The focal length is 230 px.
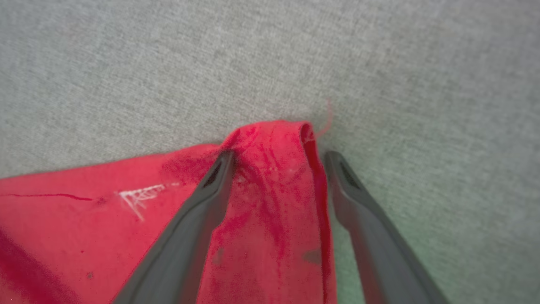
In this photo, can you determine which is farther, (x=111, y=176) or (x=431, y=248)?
(x=111, y=176)

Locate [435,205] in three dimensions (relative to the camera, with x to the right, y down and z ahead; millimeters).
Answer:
(63, 21, 86)

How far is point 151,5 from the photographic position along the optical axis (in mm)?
99

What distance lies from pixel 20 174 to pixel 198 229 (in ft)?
0.39

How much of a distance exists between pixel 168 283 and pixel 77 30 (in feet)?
0.39

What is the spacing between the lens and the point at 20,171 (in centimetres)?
11.8

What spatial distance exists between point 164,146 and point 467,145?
0.12 metres

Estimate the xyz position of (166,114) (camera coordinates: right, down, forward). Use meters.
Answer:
(-0.044, -0.016, 0.101)

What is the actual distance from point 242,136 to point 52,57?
0.10m

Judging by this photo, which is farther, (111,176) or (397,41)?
(111,176)

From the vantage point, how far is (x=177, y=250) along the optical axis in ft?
0.21

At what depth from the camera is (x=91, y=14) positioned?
0.341 feet

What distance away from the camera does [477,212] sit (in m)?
0.08

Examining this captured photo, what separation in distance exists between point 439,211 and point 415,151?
0.03m

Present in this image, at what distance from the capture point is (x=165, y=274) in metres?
0.06

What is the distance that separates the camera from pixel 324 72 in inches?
3.51

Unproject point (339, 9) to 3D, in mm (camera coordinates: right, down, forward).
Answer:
(27, -56, 87)

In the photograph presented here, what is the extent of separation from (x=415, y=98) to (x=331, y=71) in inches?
1.31

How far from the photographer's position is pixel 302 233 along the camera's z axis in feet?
0.31

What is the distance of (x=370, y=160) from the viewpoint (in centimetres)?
8.8

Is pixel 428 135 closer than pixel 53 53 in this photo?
Yes
